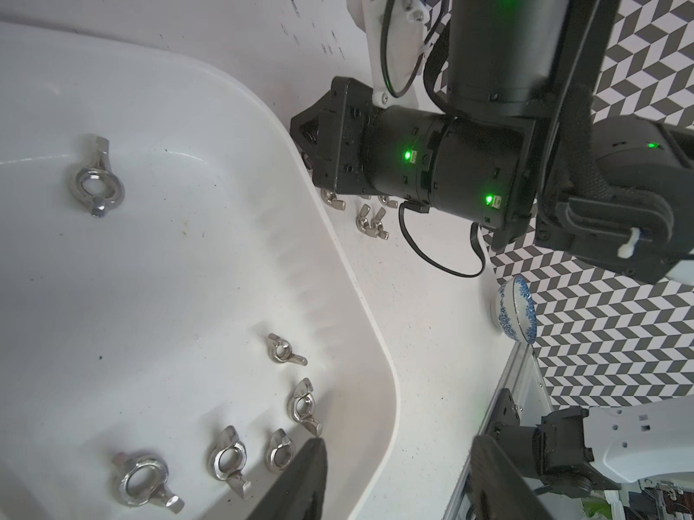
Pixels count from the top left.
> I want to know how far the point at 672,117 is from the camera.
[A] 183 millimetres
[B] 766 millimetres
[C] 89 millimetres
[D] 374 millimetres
D
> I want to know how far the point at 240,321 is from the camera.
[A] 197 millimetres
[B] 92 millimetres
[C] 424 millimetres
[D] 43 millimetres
A
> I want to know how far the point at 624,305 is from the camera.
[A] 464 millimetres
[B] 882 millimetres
A
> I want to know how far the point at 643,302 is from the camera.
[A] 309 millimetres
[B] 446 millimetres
B
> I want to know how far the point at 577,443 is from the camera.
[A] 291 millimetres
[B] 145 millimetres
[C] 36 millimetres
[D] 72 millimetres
A
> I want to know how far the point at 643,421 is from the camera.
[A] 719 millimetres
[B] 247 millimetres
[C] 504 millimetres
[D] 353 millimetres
B
